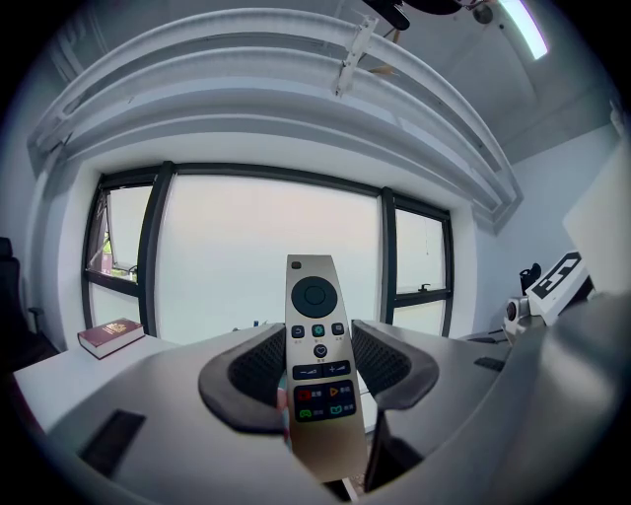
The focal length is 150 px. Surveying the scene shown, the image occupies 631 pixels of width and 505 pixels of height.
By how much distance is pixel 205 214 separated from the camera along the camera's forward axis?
81.7cm

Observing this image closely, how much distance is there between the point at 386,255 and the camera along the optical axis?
1018 mm

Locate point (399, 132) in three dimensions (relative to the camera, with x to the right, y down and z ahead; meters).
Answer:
(0.548, -0.791, 0.756)

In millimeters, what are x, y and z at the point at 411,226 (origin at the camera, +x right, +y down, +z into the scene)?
(838, -225, 1185)

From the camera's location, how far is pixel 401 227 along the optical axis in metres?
1.15

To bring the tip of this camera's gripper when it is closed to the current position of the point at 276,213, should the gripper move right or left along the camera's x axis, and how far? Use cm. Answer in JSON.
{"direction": "left", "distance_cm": 27.3}

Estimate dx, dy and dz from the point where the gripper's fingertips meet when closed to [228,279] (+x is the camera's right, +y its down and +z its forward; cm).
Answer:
(-55.0, 11.8, 71.1)

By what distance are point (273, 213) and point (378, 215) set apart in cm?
79.6

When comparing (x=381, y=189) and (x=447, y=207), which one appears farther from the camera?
(x=447, y=207)

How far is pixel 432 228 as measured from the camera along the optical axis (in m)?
1.26

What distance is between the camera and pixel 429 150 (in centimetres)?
83.2

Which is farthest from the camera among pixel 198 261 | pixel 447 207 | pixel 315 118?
pixel 447 207

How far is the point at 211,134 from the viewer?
553 mm

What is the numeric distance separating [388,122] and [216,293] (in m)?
1.50

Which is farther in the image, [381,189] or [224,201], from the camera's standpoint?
[381,189]

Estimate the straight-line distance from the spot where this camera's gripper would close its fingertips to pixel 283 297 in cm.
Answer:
84.8

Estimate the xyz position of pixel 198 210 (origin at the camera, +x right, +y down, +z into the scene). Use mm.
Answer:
(-775, -269, 805)

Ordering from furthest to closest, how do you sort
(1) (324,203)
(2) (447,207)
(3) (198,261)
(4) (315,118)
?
(2) (447,207) → (1) (324,203) → (3) (198,261) → (4) (315,118)

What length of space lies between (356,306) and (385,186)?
94.2cm

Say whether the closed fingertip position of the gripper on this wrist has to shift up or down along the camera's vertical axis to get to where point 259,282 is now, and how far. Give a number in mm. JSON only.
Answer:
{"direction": "down", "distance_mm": 137}

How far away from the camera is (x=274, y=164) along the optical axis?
87.2cm

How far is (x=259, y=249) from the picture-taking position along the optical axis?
0.89 metres

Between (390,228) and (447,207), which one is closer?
(390,228)

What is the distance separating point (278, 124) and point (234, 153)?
1.045 feet

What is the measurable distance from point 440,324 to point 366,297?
107.8 centimetres

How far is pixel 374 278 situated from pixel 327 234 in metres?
0.48

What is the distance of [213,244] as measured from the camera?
816 millimetres
